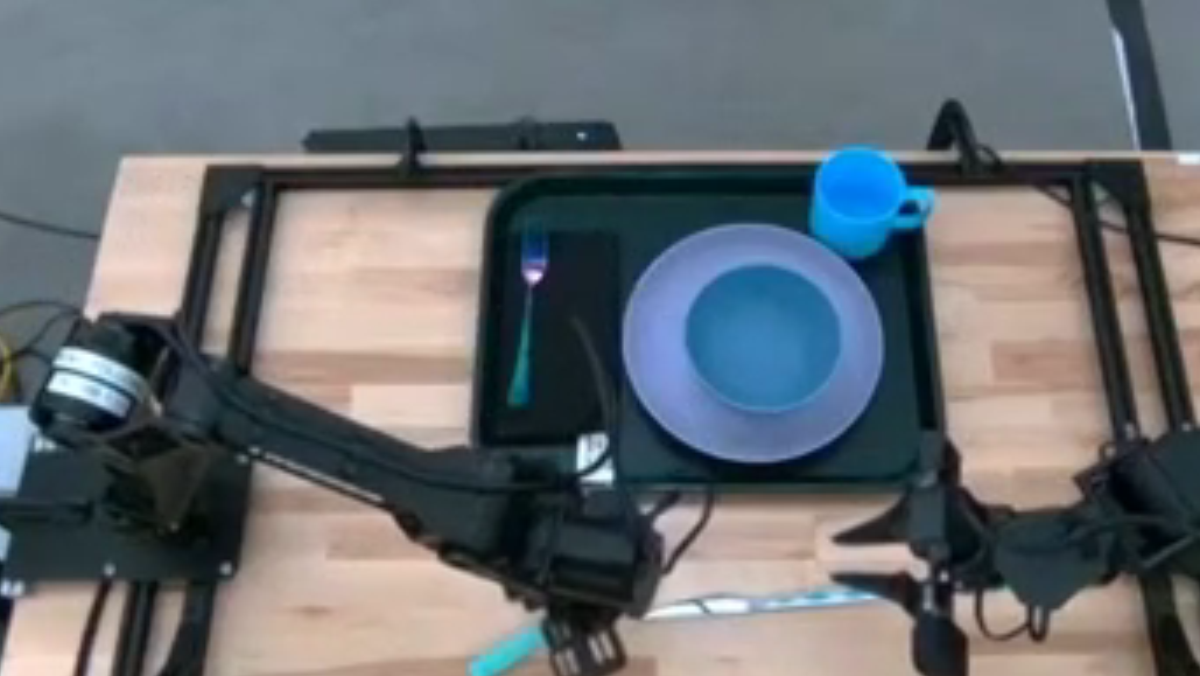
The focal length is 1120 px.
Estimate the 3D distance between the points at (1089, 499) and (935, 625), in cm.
13.9
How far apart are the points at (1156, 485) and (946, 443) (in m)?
0.156
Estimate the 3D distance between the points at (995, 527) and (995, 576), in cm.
3.5
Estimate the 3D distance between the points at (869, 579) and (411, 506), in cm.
35.8
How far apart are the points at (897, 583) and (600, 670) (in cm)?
23.1
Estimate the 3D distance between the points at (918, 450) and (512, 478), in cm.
32.1
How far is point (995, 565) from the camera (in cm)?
78.9
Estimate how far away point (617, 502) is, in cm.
86.8
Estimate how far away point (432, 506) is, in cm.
70.2
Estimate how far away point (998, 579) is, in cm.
80.0
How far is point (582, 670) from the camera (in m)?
0.838
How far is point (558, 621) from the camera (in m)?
0.871
